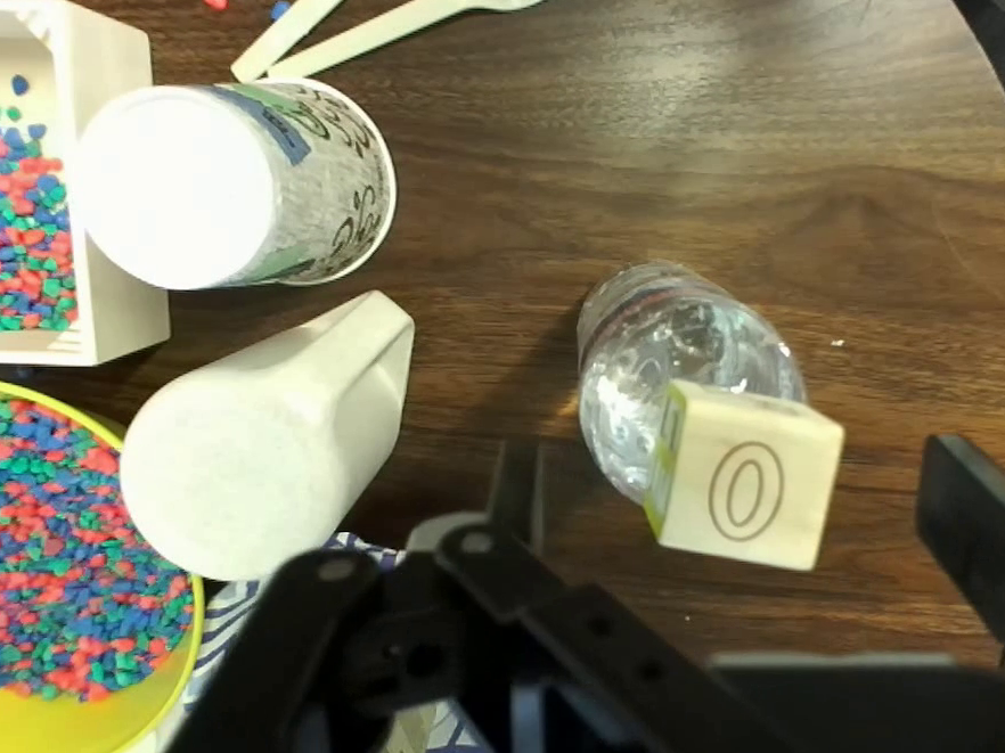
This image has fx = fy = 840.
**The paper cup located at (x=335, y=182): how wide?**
Just about 6.5cm.

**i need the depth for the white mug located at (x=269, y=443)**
28.5cm, roughly.

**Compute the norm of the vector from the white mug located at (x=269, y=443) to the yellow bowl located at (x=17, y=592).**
roughly 20.0cm

